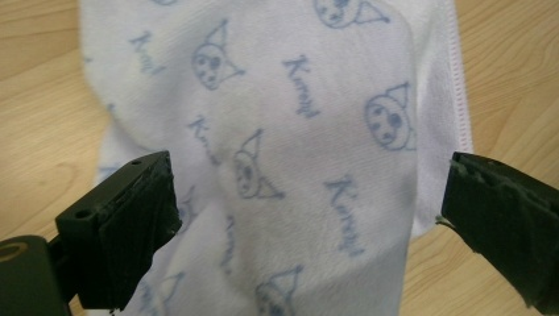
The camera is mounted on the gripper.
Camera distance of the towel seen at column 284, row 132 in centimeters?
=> 14.1 centimetres
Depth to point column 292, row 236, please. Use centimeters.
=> 13.9 centimetres
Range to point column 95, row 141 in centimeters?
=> 14.3 centimetres
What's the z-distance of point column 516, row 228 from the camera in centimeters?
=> 6.8 centimetres
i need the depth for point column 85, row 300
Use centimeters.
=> 6.1 centimetres
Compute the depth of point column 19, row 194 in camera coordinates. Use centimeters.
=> 13.4 centimetres
